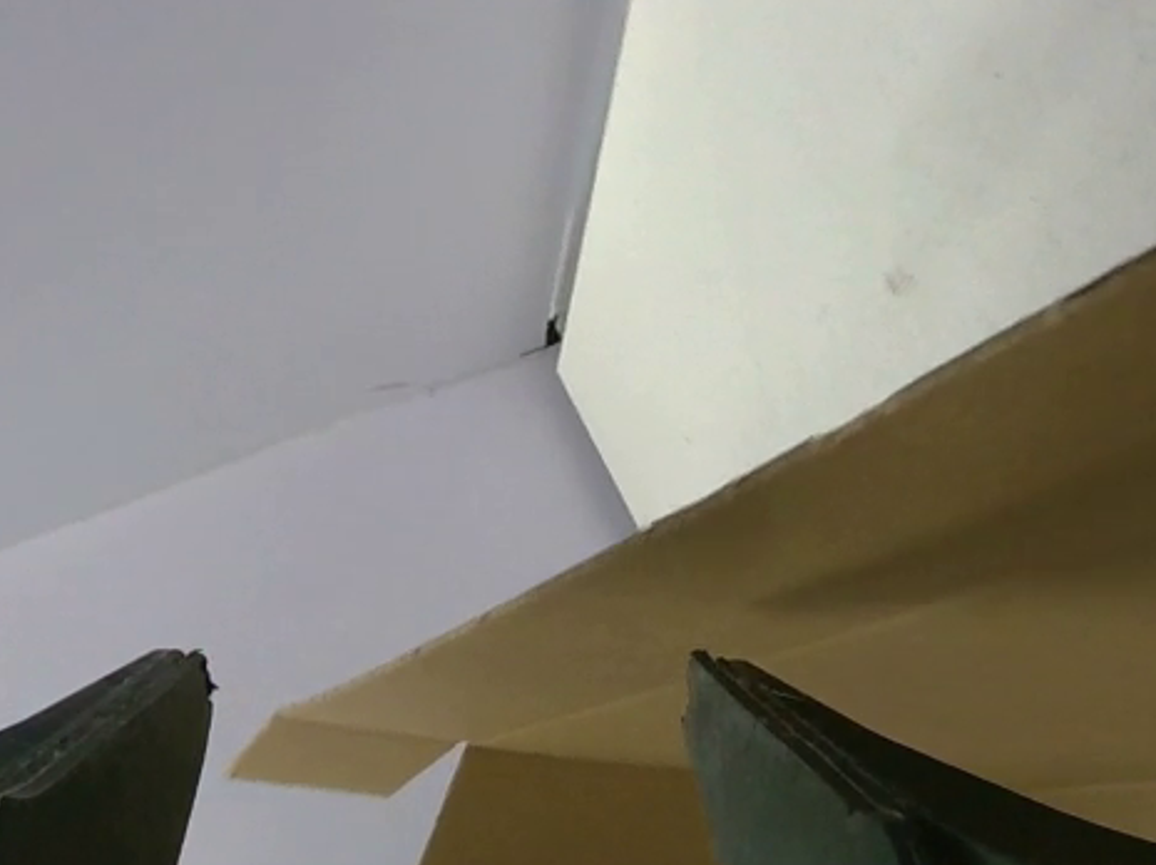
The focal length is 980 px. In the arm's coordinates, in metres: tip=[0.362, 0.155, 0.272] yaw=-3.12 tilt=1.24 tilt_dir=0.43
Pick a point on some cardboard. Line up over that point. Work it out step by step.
Cardboard: pixel (998, 570)
Where the gripper would land: (621, 533)
Error right in the picture ≈ 0.026 m
Error up in the picture ≈ 0.007 m, after correcting for the viewing angle (in raw pixels, the point is below the landing spot)
Picture right, in the arm's axes = (cos(yaw), sin(yaw)) = (cos(-3.12), sin(-3.12)) = (-1.000, -0.022)
Picture up, in the arm's axes = (-sin(yaw), cos(yaw)) = (0.022, -1.000)
Move = error right × picture right + error up × picture up = 0.026 × (-1.000, -0.022) + 0.007 × (0.022, -1.000) = (-0.026, -0.008) m
Goal = tip + move = (0.362, 0.155) + (-0.026, -0.008) = (0.336, 0.147) m
Distance to move = √((-0.026)² + (-0.008)²) = 0.027 m
Already lined up (within 0.02 m)? 0.027 ≥ 0.02, so no
